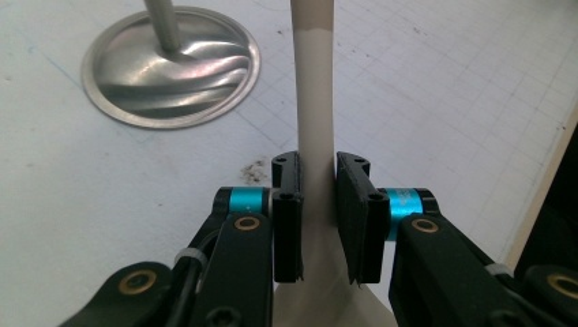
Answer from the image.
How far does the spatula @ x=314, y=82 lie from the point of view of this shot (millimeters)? Estimated at 96 millimeters.
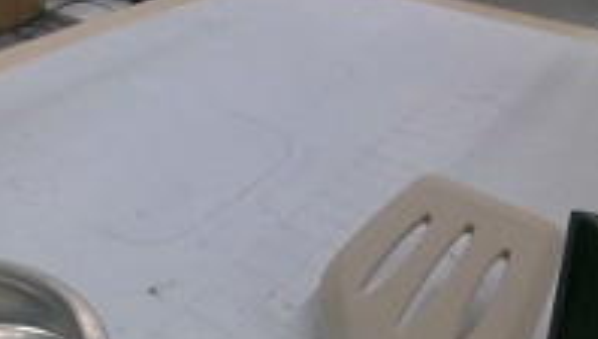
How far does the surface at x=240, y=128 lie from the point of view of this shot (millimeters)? Estimated at 421 millimeters.
